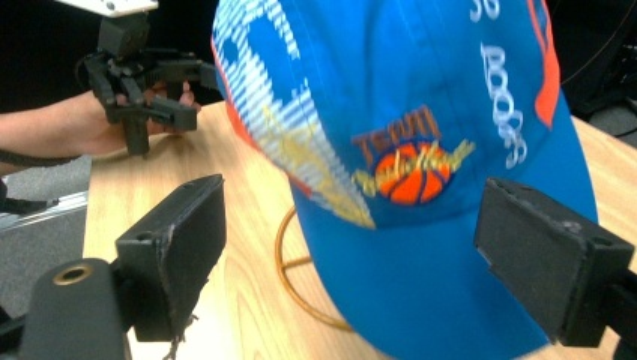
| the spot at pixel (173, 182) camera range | 37.2 centimetres |
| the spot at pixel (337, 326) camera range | 24.8 centimetres |
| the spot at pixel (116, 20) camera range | 29.6 centimetres |
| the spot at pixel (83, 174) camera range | 130.2 centimetres |
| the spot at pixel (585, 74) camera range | 123.8 centimetres |
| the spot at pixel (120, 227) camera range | 32.7 centimetres |
